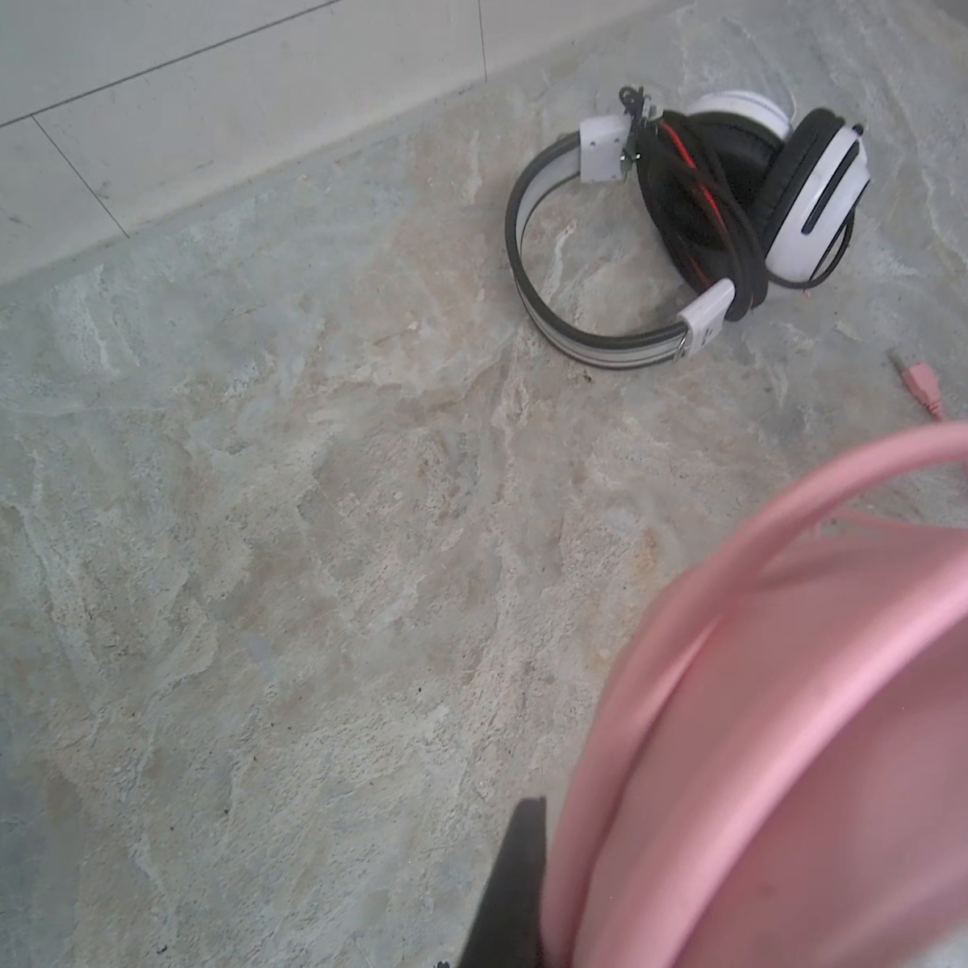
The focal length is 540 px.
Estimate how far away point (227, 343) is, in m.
0.38
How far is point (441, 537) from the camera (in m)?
0.33
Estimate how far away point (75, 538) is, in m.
0.33
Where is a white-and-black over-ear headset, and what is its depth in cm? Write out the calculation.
Location: (749, 189)
Edges: (623, 89), (745, 312)
Size in pixels = sqrt((745 - 623)^2 + (312 - 89)^2) = 254 px
Physical size: about 15.4 cm
Distance = focal length * physical size / size in pixels = 540 * 15.4 / 254 = 32.7 cm
